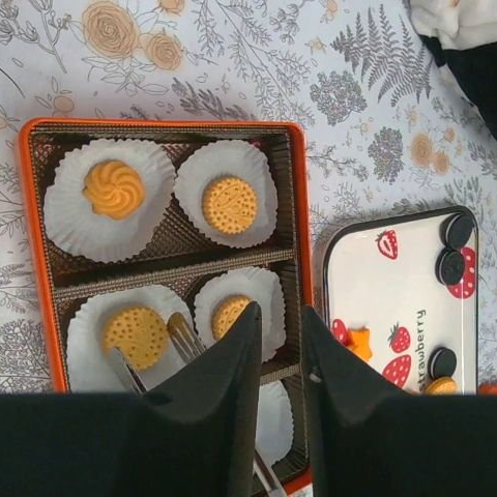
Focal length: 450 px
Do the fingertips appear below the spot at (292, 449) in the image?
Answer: Nope.
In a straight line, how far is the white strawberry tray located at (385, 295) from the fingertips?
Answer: Roughly 38.6 centimetres.
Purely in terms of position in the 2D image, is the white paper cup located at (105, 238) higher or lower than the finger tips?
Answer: Higher.
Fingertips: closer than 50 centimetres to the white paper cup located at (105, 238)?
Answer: Yep.
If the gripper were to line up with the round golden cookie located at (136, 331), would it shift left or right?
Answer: Left.
